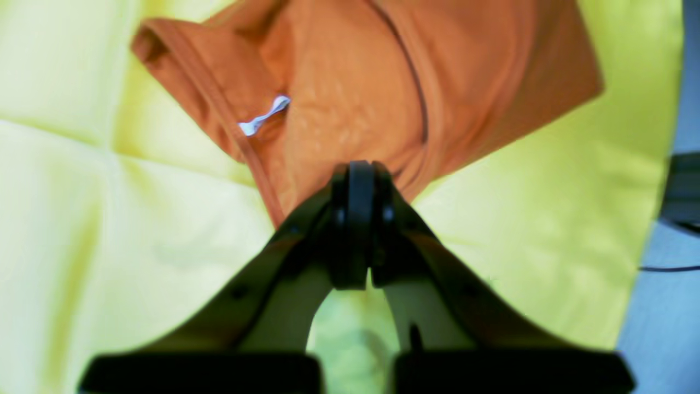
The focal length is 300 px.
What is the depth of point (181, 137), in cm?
19.6
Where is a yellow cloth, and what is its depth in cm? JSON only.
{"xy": [134, 225], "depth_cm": 19.9}
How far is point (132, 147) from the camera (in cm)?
19.5
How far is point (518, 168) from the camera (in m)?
0.203
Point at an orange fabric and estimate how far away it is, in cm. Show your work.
Position in the image: (419, 80)
Endpoints: (198, 124), (592, 50)
Apparent span = sqrt((592 - 198)^2 + (124 - 50)^2) = 401 px
True span ≈ 26.4 cm
Depth = focal length * true span / apparent span = 300 * 26.4 / 401 = 19.8 cm
